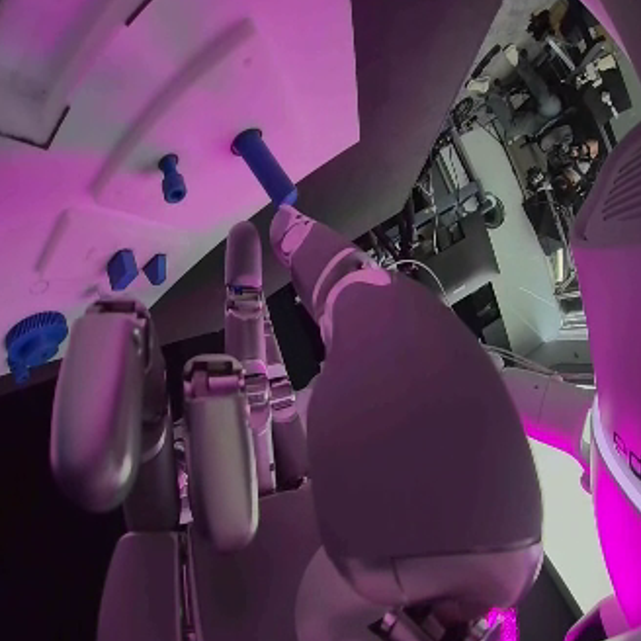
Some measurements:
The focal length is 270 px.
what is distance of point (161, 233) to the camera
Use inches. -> Somewhere near 7.1 in.
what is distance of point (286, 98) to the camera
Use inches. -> Somewhere near 5.6 in.
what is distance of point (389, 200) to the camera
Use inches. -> Somewhere near 20.1 in.
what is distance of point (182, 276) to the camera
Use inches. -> Somewhere near 11.1 in.
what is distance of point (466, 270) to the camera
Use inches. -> Somewhere near 53.4 in.
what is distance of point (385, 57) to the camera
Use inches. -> Somewhere near 5.9 in.
